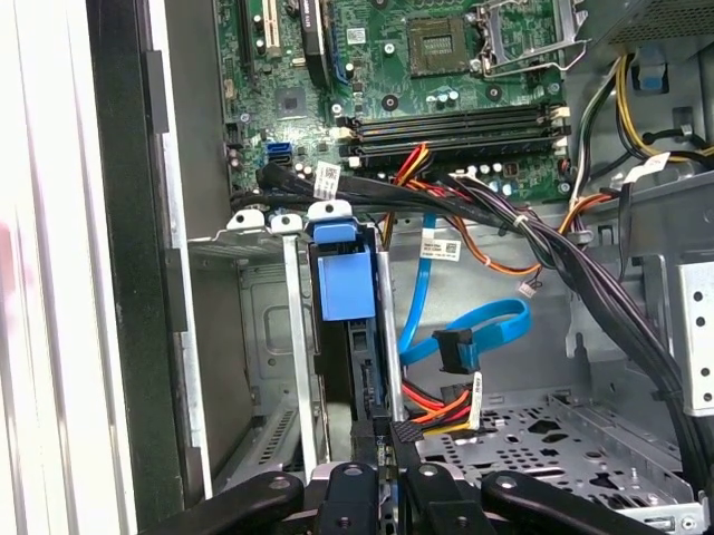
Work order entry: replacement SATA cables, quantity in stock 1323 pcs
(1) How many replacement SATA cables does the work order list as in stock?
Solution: 1323 pcs
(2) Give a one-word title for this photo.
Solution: Computer
(3) What depth does the camera see pixel (667, 75) at? Roughly is fine.
Solution: Roughly 32 centimeters.
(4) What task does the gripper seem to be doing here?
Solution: Handling a drive caddy
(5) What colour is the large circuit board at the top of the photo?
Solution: Green
(6) Compute the norm of the vector from the point at (340, 284) to pixel (330, 417). Roughly is fine.
Solution: Around 6 centimeters.
